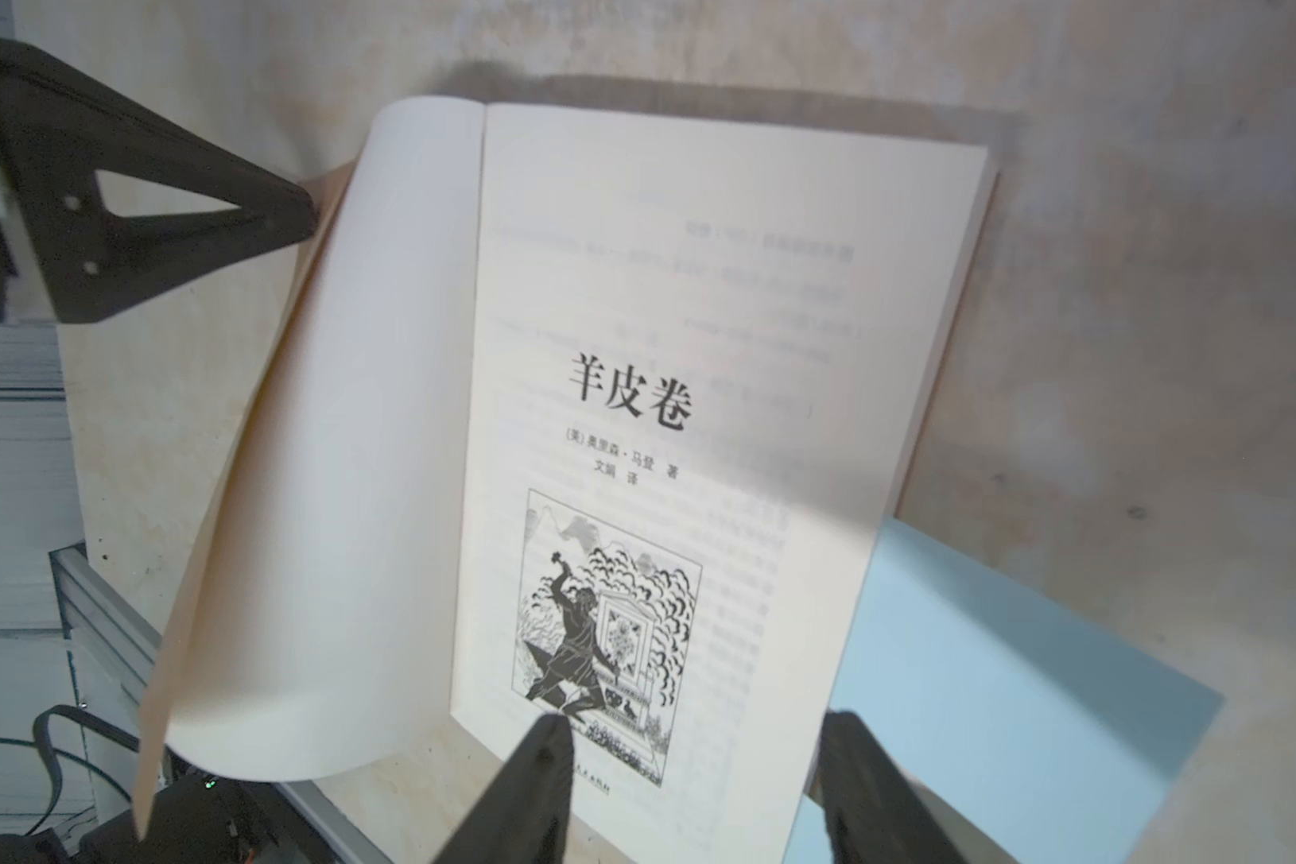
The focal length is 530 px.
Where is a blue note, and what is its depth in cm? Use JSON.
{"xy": [1014, 695], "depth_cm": 12.0}
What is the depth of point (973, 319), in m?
0.121
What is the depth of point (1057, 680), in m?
0.117
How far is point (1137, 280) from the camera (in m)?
0.107
